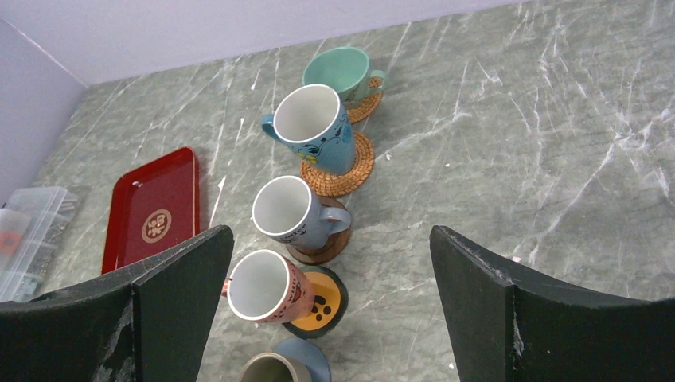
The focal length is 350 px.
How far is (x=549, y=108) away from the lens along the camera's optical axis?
1.354ft

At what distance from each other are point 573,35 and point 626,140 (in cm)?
17.0

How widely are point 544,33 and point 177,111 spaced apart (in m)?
0.629

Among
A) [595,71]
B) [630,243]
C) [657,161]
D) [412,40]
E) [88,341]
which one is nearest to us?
[88,341]

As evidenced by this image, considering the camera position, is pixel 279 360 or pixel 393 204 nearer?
pixel 279 360

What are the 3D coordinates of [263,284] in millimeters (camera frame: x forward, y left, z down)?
(366, 85, 101)

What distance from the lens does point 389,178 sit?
442mm

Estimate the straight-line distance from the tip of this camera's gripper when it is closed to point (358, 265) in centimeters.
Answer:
26.5

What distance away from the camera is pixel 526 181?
0.383 metres

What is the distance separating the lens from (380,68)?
1.756ft

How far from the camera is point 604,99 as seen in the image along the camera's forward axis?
1.298 feet

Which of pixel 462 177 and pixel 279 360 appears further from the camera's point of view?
pixel 462 177

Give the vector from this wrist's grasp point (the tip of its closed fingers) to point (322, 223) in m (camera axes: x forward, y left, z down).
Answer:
(0.226, 0.017, 0.018)

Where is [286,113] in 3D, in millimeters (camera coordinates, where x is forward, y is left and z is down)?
(408, 68, -90)

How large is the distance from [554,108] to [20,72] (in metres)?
1.007

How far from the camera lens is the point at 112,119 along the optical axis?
0.727m

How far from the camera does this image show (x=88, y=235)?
0.586 m

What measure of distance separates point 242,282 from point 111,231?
1.091ft

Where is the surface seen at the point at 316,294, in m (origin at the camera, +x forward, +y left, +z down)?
(0.402, 0.032, 0.122)

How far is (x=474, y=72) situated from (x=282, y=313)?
0.395 meters

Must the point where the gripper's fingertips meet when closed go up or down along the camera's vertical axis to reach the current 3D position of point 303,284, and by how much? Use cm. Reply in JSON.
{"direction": "down", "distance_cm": 7.9}

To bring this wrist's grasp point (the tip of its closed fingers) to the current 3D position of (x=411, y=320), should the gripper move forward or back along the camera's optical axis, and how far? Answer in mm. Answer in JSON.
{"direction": "forward", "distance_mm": 209}

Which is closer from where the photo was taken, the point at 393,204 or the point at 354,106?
the point at 393,204

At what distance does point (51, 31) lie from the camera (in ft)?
2.337

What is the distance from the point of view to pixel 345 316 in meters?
0.382

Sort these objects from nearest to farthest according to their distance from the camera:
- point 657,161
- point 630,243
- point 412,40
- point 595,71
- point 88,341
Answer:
point 88,341, point 630,243, point 657,161, point 595,71, point 412,40

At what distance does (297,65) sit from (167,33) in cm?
28.0
